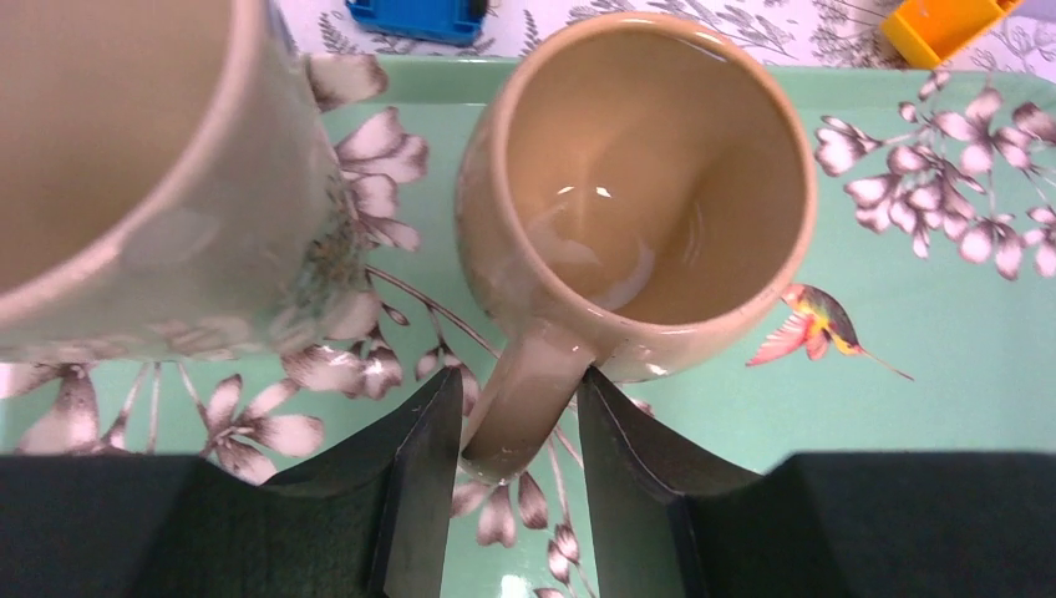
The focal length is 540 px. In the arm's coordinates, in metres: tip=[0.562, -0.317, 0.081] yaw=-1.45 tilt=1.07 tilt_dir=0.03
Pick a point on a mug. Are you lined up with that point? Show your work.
Mug: pixel (565, 199)
Going straight down, the gripper lands at: (522, 372)
Gap right in the picture ≈ 0.015 m
Gap up in the picture ≈ 0.055 m
Picture right, in the arm's axes = (cos(yaw), sin(yaw)) = (cos(-1.45), sin(-1.45)) = (0.121, -0.993)
Picture up, in the arm's axes = (-sin(yaw), cos(yaw)) = (0.993, 0.121)
Move = gap right · picture right + gap up · picture up = 0.015 · (0.121, -0.993) + 0.055 · (0.993, 0.121) = (0.056, -0.008) m
Target = tip + move = (0.562, -0.317) + (0.056, -0.008) = (0.618, -0.325) m
Distance to move = √(0.056² + (-0.008)²) = 0.057 m
Lined up (within 0.02 m)? 0.057 ≥ 0.02, so no
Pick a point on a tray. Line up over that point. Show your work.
Tray: pixel (940, 133)
Going straight down, the gripper lands at: (522, 372)
Gap right in the picture ≈ 0.208 m
Gap up in the picture ≈ 0.117 m
Picture right, in the arm's axes = (cos(yaw), sin(yaw)) = (cos(-1.45), sin(-1.45)) = (0.121, -0.993)
Picture up, in the arm's axes = (-sin(yaw), cos(yaw)) = (0.993, 0.121)
Move = gap right · picture right + gap up · picture up = 0.208 · (0.121, -0.993) + 0.117 · (0.993, 0.121) = (0.141, -0.192) m
Target = tip + move = (0.562, -0.317) + (0.141, -0.192) = (0.703, -0.509) m
Distance to move = √(0.141² + (-0.192)²) = 0.238 m
Lined up before the move (within 0.02 m)? 0.238 ≥ 0.02, so no
